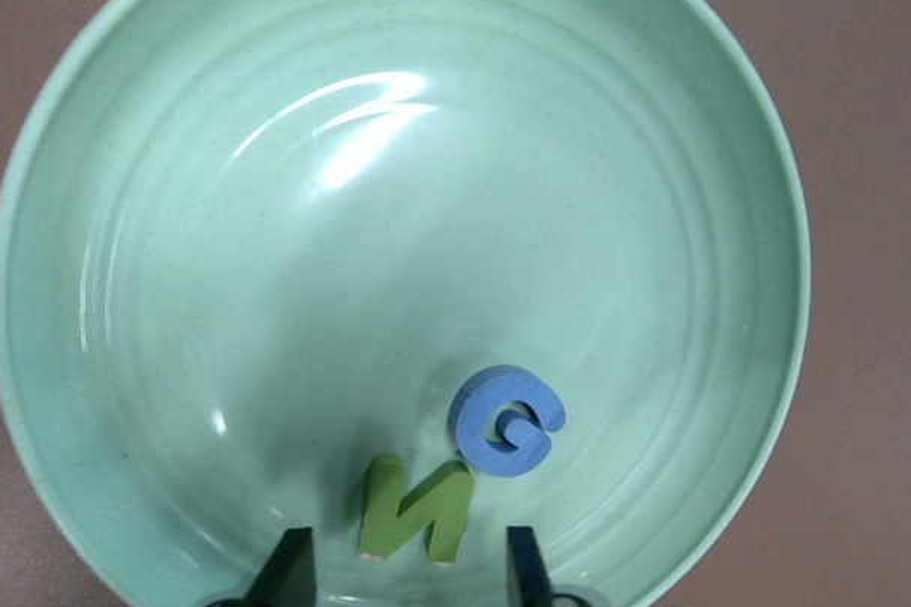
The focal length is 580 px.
[request] Which way should the end effector shift to line up with the pale green plate at (301, 204), left or right? Tell me briefly.
[reply] Confirmed: left.
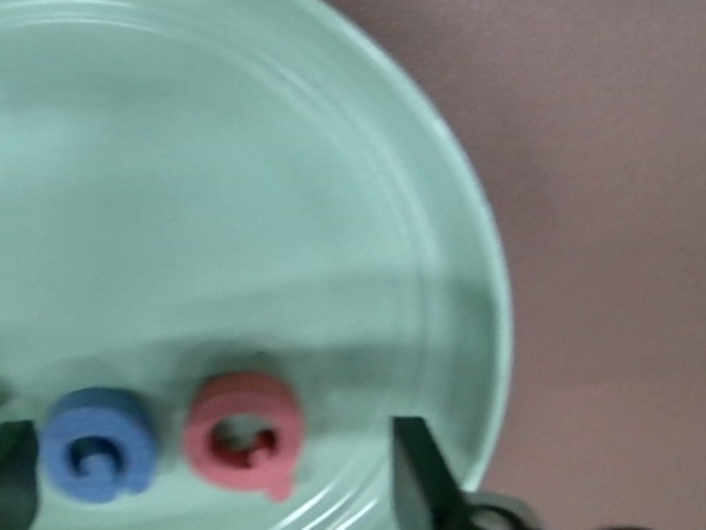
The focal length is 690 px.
[request] Which way should the end effector shift to line up with the pale green plate at (48, 151), left or right? Tell me briefly.
[reply] Confirmed: left.
